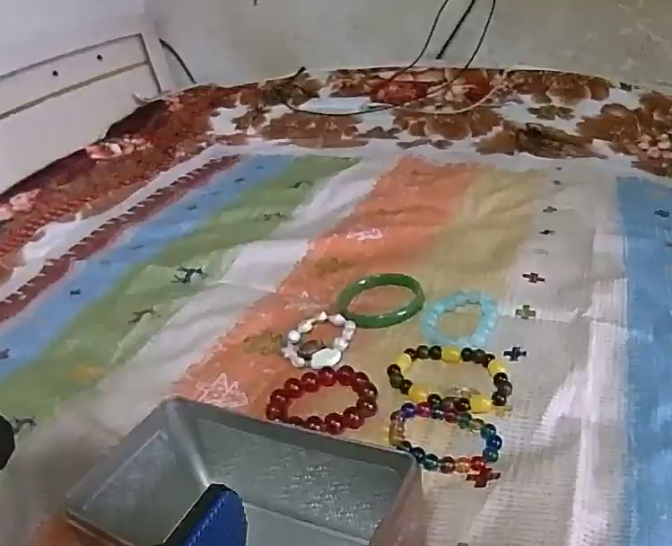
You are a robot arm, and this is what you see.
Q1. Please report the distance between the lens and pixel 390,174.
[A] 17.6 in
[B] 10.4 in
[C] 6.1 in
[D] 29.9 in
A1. [D] 29.9 in

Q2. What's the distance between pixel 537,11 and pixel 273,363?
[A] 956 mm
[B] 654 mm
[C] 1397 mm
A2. [A] 956 mm

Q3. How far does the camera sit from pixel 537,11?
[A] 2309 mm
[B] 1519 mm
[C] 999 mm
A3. [C] 999 mm

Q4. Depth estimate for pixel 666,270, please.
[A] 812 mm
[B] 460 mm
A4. [B] 460 mm

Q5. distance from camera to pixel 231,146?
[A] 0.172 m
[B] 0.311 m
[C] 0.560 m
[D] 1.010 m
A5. [D] 1.010 m

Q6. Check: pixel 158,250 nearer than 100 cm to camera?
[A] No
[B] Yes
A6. [B] Yes

